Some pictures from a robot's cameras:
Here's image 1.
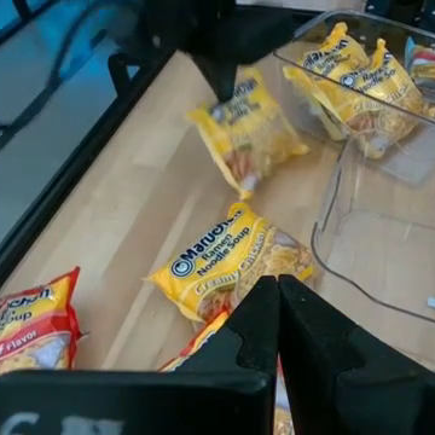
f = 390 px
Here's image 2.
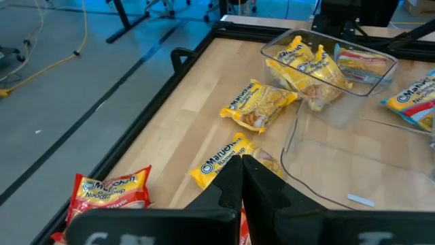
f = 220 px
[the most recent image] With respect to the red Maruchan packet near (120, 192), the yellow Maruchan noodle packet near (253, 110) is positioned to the right in the frame.
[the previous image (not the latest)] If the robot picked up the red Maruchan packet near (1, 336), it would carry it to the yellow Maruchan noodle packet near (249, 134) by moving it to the right in the frame.
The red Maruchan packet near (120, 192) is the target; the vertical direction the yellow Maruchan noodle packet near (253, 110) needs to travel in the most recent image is down.
